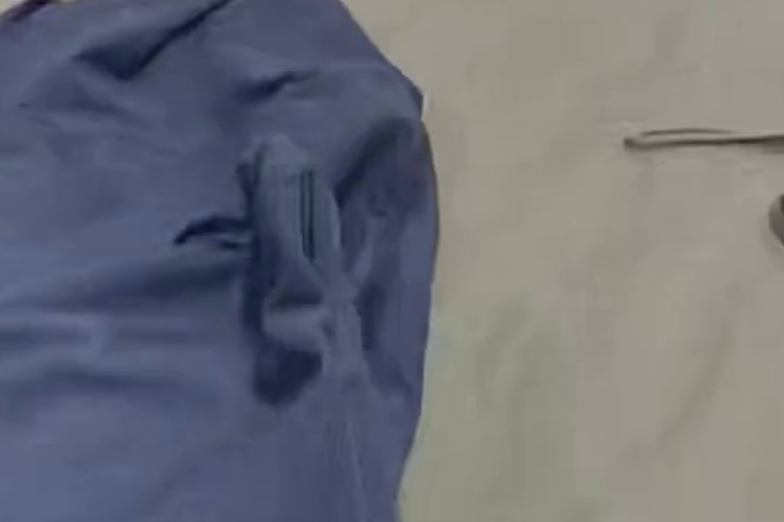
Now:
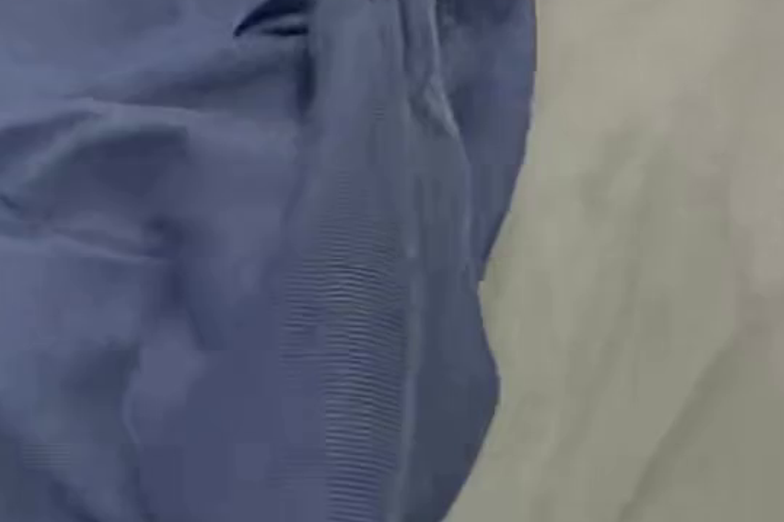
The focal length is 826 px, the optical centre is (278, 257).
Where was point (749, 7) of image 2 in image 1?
[630, 188]
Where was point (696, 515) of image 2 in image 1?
out of view
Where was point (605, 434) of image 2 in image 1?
out of view
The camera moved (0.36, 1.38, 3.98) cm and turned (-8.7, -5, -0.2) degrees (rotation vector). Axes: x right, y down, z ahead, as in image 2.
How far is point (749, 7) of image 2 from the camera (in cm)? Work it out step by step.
Match in image 1: (630, 188)
Lens distortion: too large to triangulate
Depth by eye ~ 24.1 cm
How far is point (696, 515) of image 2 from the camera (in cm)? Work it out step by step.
Match in image 1: out of view, so can't triangulate
Depth by eye ~ 14.3 cm
